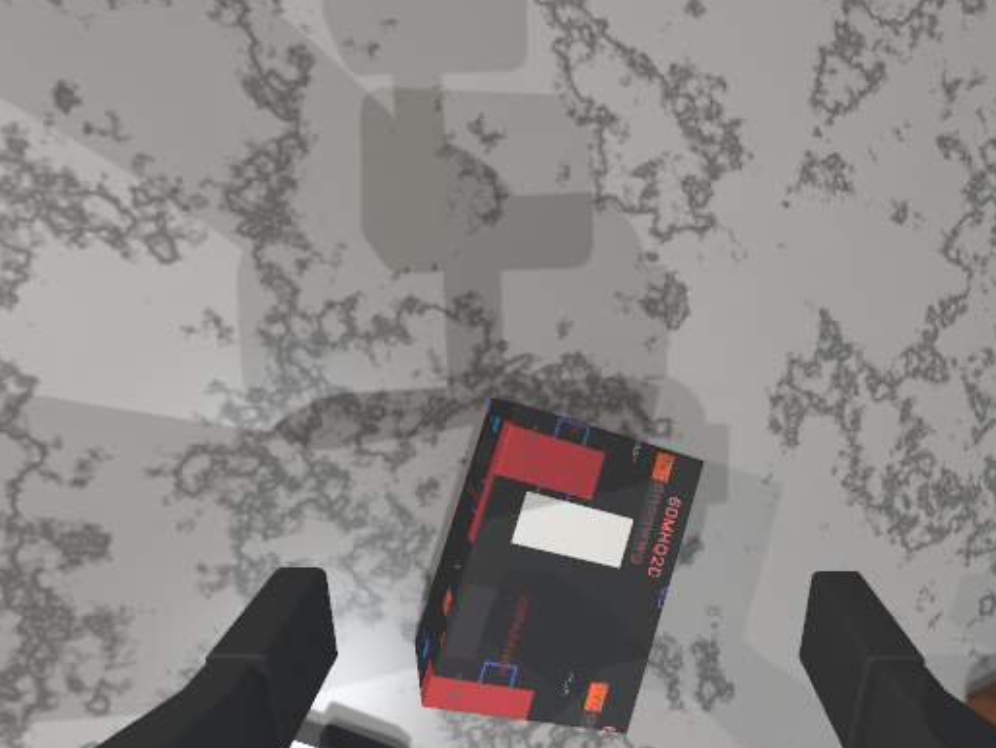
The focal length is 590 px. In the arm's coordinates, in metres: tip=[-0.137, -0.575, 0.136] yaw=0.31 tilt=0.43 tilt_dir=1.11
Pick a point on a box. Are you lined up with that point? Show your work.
Box: at (554, 572)
Spot straight below the gripper: (515, 545)
Error right in the image ≈ 0.012 m
Error up in the image ≈ -0.008 m
Image right, in the arm's axes = (cos(yaw), sin(yaw)) = (cos(0.31), sin(0.31)) = (0.952, 0.305)
Image up, in the arm's axes = (-sin(yaw), cos(yaw)) = (-0.305, 0.952)
Move = error right · image right + error up · image up = 0.012 · (0.952, 0.305) + (-0.008) · (-0.305, 0.952) = (0.014, -0.004) m
Target = tip + move = (-0.137, -0.575) + (0.014, -0.004) = (-0.123, -0.579) m
Distance to move = √(0.014² + (-0.004)²) = 0.015 m
Lined up (within 0.02 m)? 0.015 < 0.02, so yes
